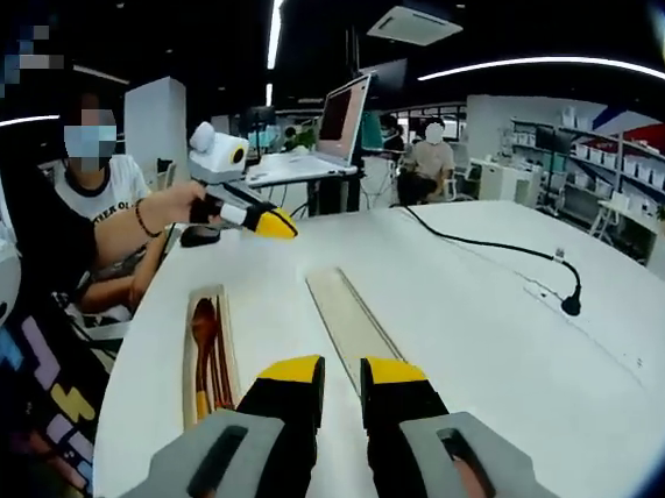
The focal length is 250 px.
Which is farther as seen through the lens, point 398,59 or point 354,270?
point 398,59

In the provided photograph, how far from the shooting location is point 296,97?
4576 millimetres

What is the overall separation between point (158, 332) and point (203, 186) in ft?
0.655

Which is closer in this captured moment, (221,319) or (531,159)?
(221,319)

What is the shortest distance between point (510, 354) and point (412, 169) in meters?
2.294

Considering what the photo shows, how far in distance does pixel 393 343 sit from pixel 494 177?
3.262 metres

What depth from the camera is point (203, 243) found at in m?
0.483

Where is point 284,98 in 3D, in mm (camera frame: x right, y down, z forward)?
(-1072, -3256, 4535)

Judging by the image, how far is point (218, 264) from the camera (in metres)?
0.403

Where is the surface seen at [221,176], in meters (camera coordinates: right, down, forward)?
(-0.150, -0.097, 0.297)

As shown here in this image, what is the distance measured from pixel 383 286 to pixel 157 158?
13.578 ft

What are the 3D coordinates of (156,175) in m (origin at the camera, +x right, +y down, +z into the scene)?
(-2.727, -1.119, 2.952)

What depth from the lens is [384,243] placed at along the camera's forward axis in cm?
46.4

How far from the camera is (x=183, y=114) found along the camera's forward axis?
3.611m

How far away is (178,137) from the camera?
3562mm

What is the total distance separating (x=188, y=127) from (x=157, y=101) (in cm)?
110.8

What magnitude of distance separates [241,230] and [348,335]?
406 mm

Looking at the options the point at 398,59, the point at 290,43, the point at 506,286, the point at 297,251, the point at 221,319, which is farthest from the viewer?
the point at 290,43

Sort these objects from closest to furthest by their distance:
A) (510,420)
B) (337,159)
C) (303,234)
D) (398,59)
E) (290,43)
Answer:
(510,420) < (303,234) < (337,159) < (398,59) < (290,43)

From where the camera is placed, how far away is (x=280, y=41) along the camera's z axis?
9.176 feet

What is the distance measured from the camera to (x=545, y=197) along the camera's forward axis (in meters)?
2.728

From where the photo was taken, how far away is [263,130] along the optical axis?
368.2 centimetres

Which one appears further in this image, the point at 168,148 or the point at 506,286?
the point at 168,148
